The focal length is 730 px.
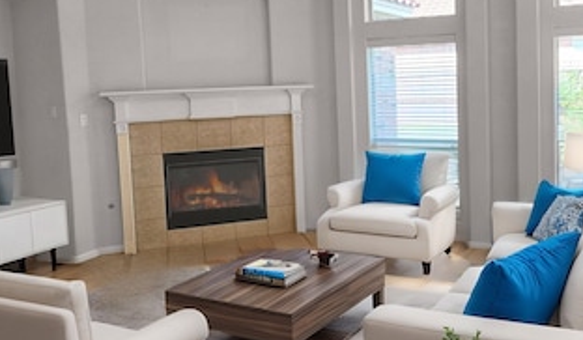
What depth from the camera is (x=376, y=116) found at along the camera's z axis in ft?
23.0

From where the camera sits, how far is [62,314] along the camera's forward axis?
224 cm

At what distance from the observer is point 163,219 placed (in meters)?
6.94

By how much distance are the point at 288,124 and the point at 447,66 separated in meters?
1.67

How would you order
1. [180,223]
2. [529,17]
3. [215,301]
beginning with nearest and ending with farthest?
1. [215,301]
2. [529,17]
3. [180,223]

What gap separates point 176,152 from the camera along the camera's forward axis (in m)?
6.97

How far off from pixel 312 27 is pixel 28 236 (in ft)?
10.7

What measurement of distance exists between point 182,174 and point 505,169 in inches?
118

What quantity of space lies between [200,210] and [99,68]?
1582mm

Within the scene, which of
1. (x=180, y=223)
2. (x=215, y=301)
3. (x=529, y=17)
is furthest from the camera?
(x=180, y=223)

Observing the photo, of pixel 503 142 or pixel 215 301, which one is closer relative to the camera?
pixel 215 301

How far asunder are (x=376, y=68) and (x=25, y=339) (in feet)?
16.8

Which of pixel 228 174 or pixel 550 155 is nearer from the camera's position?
pixel 550 155

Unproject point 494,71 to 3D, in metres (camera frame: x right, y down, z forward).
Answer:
(1.72, -0.83, 6.14)

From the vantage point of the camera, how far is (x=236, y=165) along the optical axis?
717cm

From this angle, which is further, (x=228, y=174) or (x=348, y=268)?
(x=228, y=174)

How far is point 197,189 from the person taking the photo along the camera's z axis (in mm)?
7082

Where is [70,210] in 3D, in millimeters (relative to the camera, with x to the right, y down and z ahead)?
(-1916, 357, 6486)

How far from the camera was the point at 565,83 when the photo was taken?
5852 mm

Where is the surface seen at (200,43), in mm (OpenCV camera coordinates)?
(-856, -1199, 7147)

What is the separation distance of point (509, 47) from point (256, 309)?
361 centimetres

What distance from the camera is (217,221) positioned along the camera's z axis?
7123 mm

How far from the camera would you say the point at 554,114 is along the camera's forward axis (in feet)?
19.3
